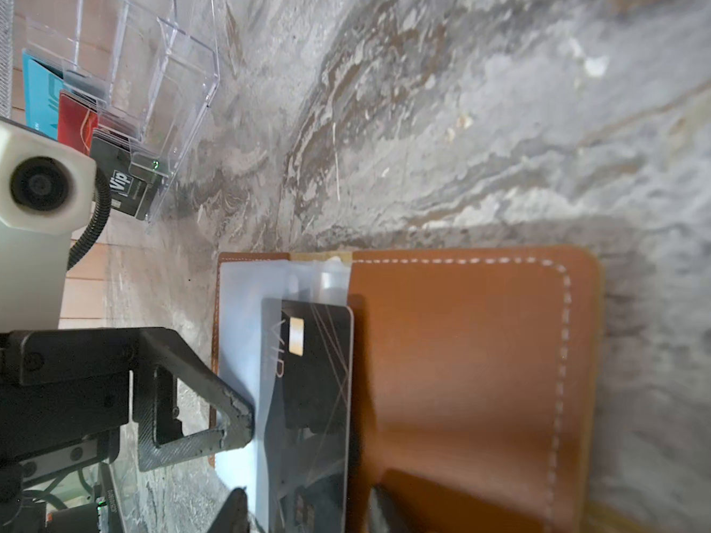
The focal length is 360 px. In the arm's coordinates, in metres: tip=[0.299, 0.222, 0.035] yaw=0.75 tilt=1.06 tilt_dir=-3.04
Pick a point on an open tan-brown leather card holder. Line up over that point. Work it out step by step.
Open tan-brown leather card holder: at (469, 403)
Going straight down, the gripper lands at: (338, 495)
Error right in the image ≈ 0.039 m
Error up in the image ≈ 0.028 m
Image right, in the arm's axes = (cos(yaw), sin(yaw)) = (cos(0.75), sin(0.75)) = (0.732, 0.682)
Image up, in the arm's axes = (-sin(yaw), cos(yaw)) = (-0.682, 0.732)
Move = error right * image right + error up * image up = 0.039 * (0.732, 0.682) + 0.028 * (-0.682, 0.732) = (0.009, 0.047) m
New position = tip + move = (0.299, 0.222) + (0.009, 0.047) = (0.308, 0.269) m
Distance to move = sqrt(0.009^2 + 0.047^2) = 0.048 m
Already lined up (within 0.02 m)? 0.048 >= 0.02, so no
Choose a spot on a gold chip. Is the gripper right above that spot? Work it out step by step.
Gold chip: at (297, 337)
Going straight down, the gripper lands at: (338, 495)
Error right in the image ≈ -0.018 m
Error up in the image ≈ 0.042 m
Image right, in the arm's axes = (cos(yaw), sin(yaw)) = (cos(0.75), sin(0.75)) = (0.732, 0.682)
Image up, in the arm's axes = (-sin(yaw), cos(yaw)) = (-0.682, 0.732)
Move = error right * image right + error up * image up = -0.018 * (0.732, 0.682) + 0.042 * (-0.682, 0.732) = (-0.042, 0.018) m
New position = tip + move = (0.299, 0.222) + (-0.042, 0.018) = (0.257, 0.240) m
Distance to move = sqrt((-0.042)^2 + 0.018^2) = 0.046 m
Lined up (within 0.02 m)? 0.046 >= 0.02, so no
